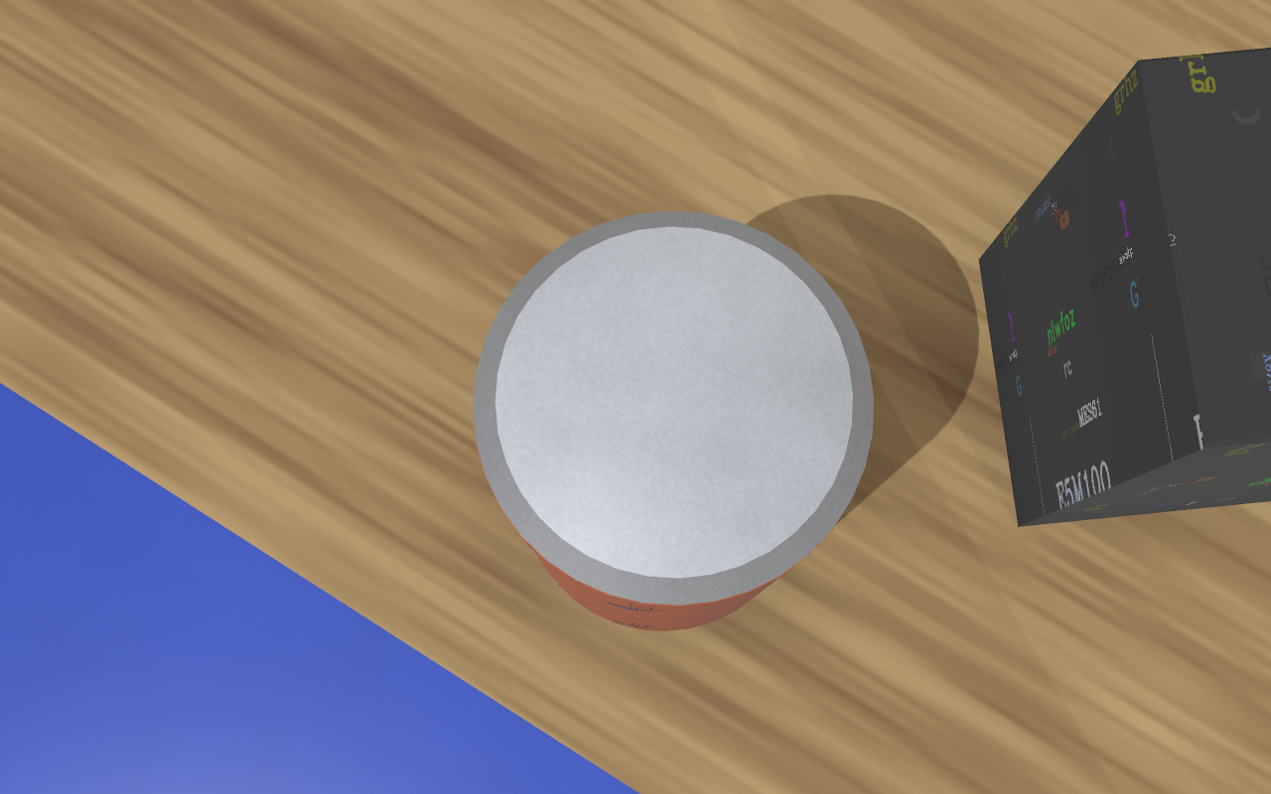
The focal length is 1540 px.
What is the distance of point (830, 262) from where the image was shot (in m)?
0.38

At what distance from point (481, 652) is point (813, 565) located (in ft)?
0.27

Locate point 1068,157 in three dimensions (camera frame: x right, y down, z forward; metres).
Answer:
(0.085, -0.047, 0.300)

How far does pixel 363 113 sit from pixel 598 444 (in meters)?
0.17

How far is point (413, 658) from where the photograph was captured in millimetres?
362

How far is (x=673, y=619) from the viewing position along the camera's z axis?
298 mm

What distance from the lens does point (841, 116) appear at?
1.268 ft

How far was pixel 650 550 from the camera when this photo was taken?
0.801ft

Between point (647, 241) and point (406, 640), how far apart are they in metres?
0.15

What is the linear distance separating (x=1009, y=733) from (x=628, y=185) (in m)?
0.16

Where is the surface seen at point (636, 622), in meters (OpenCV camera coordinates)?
(0.000, 0.048, 0.325)

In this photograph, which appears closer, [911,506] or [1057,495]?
[1057,495]

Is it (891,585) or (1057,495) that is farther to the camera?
(891,585)

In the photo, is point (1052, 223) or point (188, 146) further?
point (188, 146)

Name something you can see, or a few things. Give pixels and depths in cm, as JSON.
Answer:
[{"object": "can", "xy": [672, 415], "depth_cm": 24.8}]

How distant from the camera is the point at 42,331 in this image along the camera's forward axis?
1.234 ft

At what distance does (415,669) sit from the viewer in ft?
1.19

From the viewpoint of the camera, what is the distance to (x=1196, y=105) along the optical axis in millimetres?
256
